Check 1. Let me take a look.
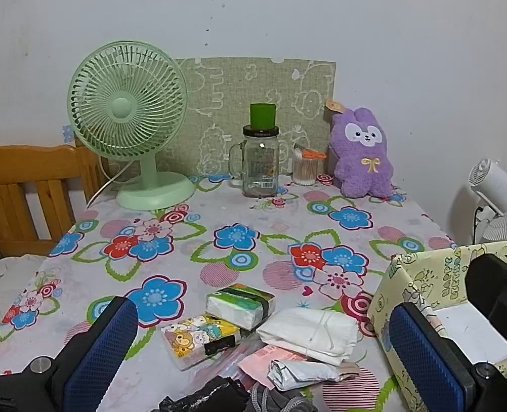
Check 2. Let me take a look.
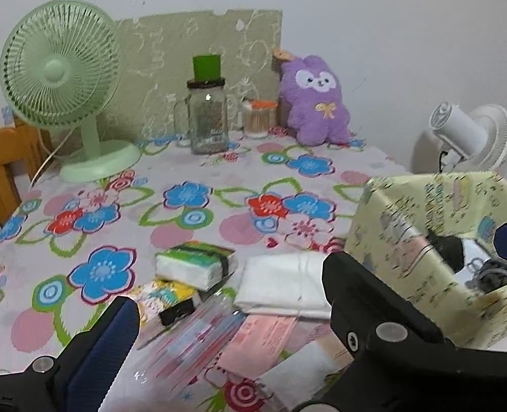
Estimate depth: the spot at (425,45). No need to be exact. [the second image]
Somewhere near 27 in.

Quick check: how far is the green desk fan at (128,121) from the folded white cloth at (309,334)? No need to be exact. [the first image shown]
I'd say 16 in.

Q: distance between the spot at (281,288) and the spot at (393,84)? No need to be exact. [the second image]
Around 28 in, point to point.

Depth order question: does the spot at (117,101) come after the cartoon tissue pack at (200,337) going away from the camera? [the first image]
yes

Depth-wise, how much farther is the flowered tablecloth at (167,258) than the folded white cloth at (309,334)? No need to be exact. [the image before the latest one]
By about 7 in.

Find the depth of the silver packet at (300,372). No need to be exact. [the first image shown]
About 9 in from the camera.

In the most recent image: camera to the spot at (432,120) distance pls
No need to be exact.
About 28 in from the camera.

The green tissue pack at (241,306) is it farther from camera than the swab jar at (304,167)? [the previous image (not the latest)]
no

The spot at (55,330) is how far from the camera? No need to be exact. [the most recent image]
Roughly 9 in.

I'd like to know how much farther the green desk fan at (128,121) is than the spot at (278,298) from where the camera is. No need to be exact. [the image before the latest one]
by 4 in

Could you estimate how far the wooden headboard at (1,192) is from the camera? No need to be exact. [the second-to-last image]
Its depth is about 27 in.

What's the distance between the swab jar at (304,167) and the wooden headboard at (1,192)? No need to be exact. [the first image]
Looks like 34 in.

